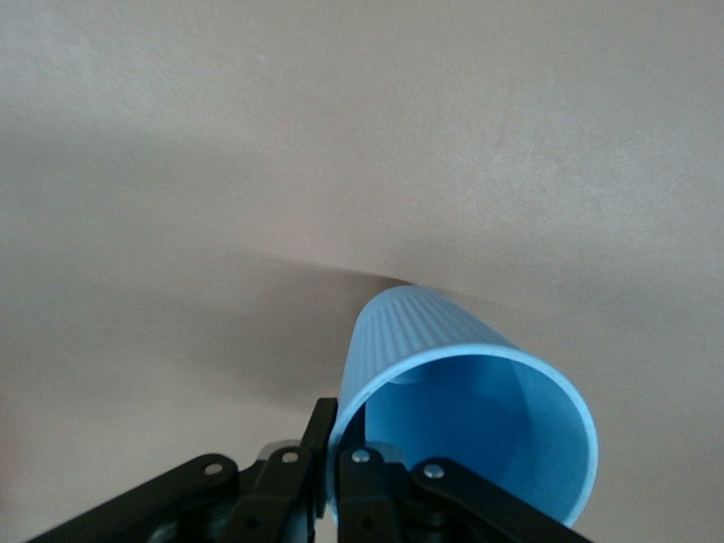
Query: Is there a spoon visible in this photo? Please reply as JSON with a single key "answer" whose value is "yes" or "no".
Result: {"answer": "no"}
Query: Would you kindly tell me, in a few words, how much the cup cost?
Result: Can't tell from the photo.
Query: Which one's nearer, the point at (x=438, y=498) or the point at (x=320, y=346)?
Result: the point at (x=438, y=498)
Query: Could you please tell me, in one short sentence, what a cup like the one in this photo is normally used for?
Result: It is normally used for holding drinks.
